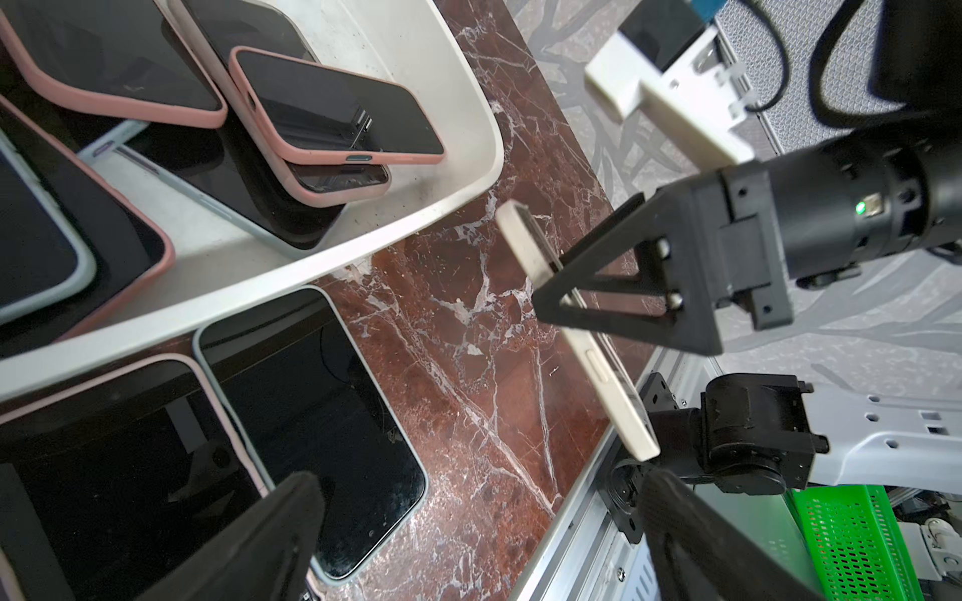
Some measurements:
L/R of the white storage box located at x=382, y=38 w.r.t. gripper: left
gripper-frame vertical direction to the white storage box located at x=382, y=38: up
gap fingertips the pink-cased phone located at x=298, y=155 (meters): 0.196
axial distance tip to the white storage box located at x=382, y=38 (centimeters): 30.9
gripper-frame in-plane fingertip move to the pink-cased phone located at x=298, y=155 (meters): 0.105 left, 0.069 up
